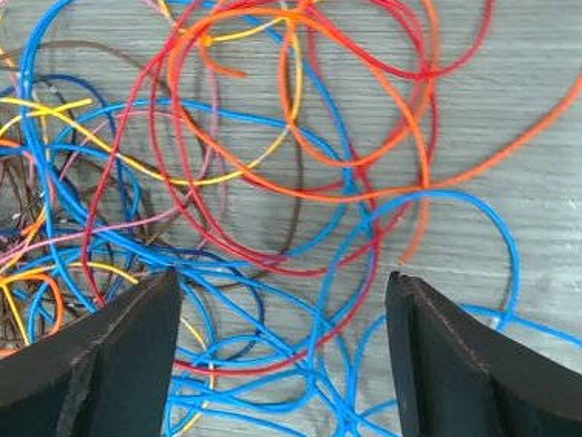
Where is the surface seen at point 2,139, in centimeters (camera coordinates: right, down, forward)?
(-11.2, -3.0, 23.3)

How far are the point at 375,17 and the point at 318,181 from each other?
6.6 cm

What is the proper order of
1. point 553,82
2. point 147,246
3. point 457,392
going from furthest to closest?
point 147,246
point 553,82
point 457,392

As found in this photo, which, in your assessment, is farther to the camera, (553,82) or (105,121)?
(105,121)

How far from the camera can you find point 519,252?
8.96 inches

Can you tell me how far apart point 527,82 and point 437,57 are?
0.112 feet

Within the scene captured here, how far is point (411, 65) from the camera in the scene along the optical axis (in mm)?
228

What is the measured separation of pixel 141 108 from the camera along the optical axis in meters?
0.247

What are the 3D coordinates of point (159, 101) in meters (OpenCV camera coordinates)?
(-0.052, -0.047, 0.242)

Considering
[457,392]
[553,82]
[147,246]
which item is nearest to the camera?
[457,392]

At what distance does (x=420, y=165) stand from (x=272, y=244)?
6.6 cm

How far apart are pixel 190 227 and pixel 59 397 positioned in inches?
6.77

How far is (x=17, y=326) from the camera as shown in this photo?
260 mm

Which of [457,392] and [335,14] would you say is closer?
[457,392]

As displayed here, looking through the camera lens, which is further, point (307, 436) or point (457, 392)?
point (307, 436)

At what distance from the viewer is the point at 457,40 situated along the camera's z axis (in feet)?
0.737

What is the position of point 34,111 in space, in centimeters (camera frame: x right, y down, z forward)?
(-10.0, -4.2, 23.7)

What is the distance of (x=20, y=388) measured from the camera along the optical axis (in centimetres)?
7.7

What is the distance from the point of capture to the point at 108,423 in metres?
0.095

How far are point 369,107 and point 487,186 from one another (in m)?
0.054

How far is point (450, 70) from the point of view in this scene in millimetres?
226

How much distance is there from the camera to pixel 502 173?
0.742ft

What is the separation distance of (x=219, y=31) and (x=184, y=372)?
140 mm
